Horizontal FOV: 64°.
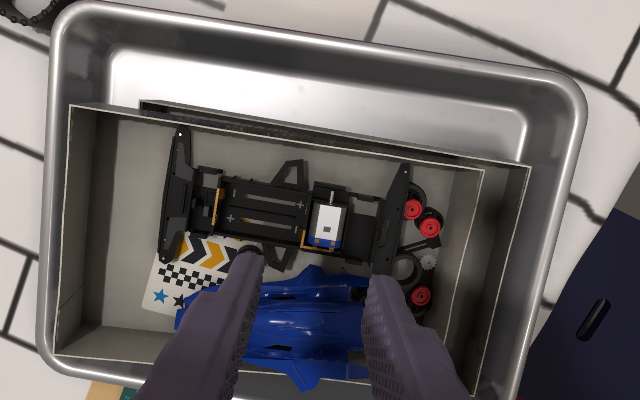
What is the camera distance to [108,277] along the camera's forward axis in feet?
1.050

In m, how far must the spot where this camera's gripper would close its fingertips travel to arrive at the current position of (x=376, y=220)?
0.114

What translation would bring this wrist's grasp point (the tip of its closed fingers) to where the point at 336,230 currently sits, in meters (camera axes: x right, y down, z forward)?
(0.012, -0.019, 0.095)

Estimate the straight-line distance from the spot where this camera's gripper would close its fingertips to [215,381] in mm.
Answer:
96

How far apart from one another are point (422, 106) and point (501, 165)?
0.063 m

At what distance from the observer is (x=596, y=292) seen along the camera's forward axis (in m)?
0.573

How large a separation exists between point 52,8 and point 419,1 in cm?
22.4

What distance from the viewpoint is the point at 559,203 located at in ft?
0.970

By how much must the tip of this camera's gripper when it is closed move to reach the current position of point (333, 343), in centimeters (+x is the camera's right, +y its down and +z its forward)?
(1.0, 4.6, 8.9)

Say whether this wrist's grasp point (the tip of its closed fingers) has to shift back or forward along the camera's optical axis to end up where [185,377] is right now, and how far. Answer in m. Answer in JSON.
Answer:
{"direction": "back", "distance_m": 0.095}

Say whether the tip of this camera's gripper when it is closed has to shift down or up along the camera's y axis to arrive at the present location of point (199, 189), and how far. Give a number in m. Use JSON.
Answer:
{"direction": "up", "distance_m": 0.044}

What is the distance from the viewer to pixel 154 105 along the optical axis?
32.1cm

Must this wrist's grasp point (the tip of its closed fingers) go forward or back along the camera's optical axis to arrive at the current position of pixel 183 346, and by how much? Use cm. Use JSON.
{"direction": "back", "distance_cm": 8.3}

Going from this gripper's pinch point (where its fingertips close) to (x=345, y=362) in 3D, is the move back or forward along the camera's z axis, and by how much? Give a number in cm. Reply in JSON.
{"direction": "forward", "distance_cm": 8.5}

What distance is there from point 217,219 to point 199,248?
0.089 ft

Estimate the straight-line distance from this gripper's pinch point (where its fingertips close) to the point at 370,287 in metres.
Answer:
0.024

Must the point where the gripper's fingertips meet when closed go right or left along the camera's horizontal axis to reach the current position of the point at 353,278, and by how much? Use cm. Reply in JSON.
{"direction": "right", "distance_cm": 2.3}

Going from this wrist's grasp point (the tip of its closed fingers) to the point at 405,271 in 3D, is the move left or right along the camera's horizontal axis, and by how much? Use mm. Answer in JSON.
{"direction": "right", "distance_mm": 59}

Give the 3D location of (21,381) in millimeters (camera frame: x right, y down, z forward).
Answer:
(-225, 137, 384)

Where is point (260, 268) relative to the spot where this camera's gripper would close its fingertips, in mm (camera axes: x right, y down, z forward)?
(-19, -12, -18)
